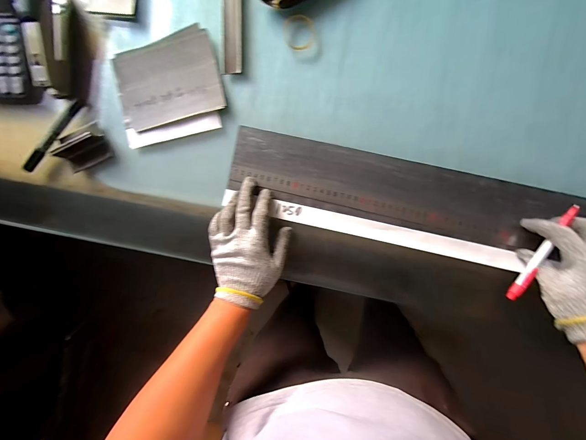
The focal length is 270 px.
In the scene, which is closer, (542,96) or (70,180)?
(542,96)

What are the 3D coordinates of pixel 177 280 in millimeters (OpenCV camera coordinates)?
(-553, 290, 1314)

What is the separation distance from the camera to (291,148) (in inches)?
15.68

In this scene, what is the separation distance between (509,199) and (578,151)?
12.0 cm

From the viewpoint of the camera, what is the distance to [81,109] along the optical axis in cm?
42.3

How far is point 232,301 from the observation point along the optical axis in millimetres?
370

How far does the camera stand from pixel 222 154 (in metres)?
0.420

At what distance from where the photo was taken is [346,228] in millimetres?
401

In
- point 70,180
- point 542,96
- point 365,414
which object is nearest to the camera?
point 365,414

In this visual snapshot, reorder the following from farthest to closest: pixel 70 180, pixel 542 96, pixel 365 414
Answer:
1. pixel 70 180
2. pixel 542 96
3. pixel 365 414

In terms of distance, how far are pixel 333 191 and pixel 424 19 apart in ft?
0.893

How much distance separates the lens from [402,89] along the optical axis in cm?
39.1

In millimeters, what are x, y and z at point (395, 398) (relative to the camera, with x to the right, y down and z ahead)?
(129, 225, 346)

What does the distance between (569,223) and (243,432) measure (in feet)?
1.557

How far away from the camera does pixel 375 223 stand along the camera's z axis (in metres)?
0.403

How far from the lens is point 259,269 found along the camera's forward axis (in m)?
0.374

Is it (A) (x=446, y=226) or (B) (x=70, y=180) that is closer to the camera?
(A) (x=446, y=226)

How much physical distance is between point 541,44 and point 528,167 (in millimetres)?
167

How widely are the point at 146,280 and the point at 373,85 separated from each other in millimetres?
1292

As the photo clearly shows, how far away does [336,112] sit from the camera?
0.405 meters

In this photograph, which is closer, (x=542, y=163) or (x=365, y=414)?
(x=365, y=414)

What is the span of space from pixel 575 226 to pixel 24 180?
78.4cm

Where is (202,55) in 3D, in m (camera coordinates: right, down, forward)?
(-0.132, -0.240, 0.399)
